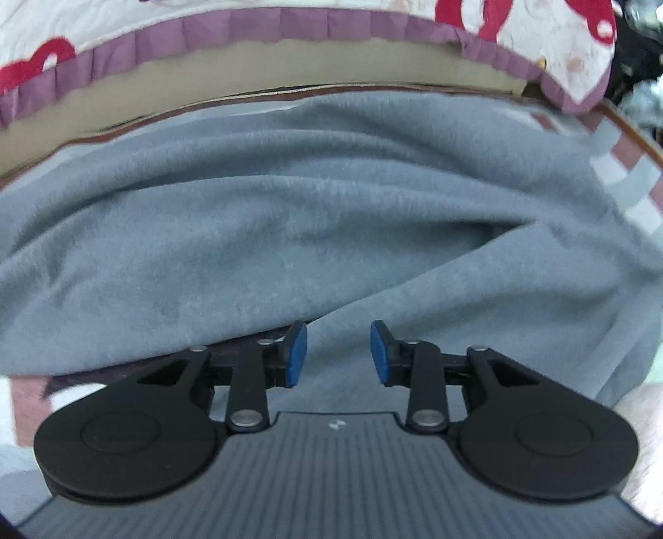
> the spot at pixel (175, 81) or the spot at pixel (258, 256) nearer to camera
Return JSON.
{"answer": "spot at pixel (258, 256)"}
> distance from camera to the grey fleece garment near (290, 232) (m)? Return JSON.
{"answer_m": 0.242}
> How far do you reckon the spot at pixel (145, 161) is from the grey fleece garment near (290, 232) (m)? Return JSON.
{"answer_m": 0.161}
> Find the real distance, not the image one, between the spot at pixel (522, 62) and the spot at pixel (175, 81). Measure in m. Return JSON.
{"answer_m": 0.582}
> Report the depth value at the spot at pixel (286, 133). Measure in m. Return JSON.
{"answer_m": 0.279}
> Give me the difference in range between the spot at pixel (522, 62) and the spot at pixel (456, 477), the first being farther. Measure in m. Return JSON.
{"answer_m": 0.369}
